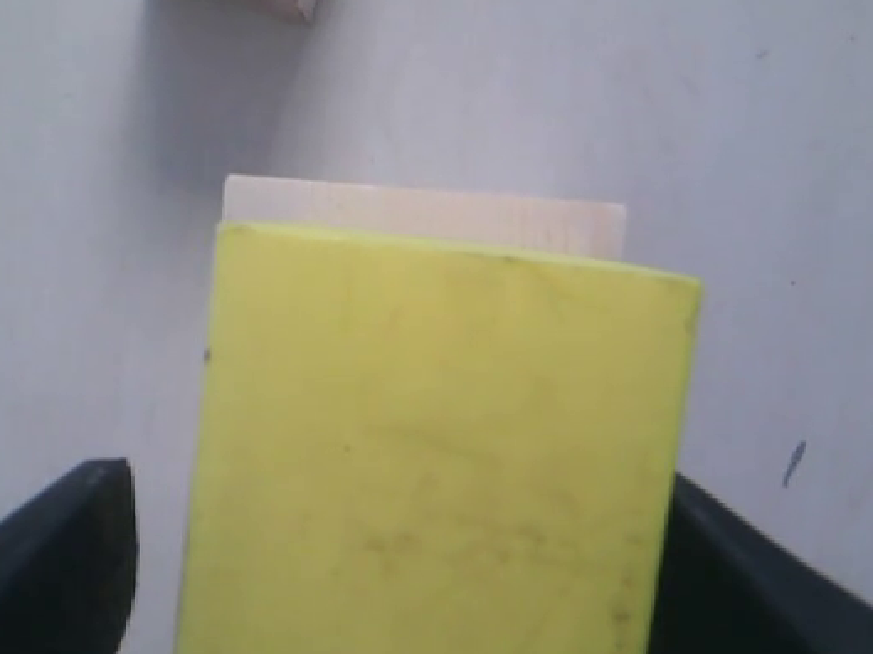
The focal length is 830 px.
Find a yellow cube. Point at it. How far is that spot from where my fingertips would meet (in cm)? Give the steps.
Where the fingertips would meet: at (390, 524), depth ≈ 12.0 cm
Yellow cube: at (433, 476), depth ≈ 10.3 cm
Forward = object depth − fingertip depth = 10.3 − 12.0 = -1.7 cm
Right of the fingertips ≈ 0.5 cm
Down from the fingertips ≈ -1.0 cm
Straight-line distance = √(forward² + right² + down²) = √((-1.7)² + 0.5² + (-1.0)²) = 2.0 cm
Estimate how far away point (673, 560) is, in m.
0.102
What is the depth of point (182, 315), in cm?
24.4
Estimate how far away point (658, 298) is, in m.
0.100
